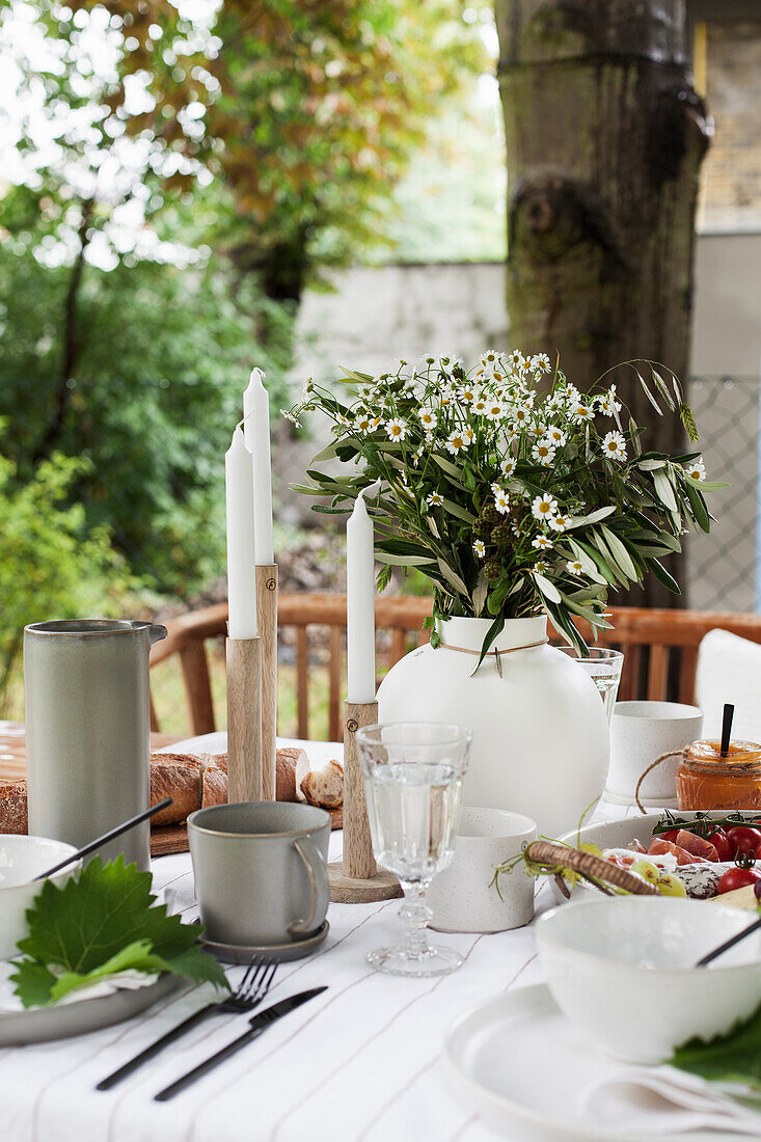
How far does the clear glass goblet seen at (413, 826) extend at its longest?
0.17 m

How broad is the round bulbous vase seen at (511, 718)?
0.18 m

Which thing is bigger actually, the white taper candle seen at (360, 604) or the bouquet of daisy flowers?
The bouquet of daisy flowers

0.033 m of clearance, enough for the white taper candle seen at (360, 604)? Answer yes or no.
Yes

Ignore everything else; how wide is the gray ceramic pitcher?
0.09 m

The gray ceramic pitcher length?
0.17 m

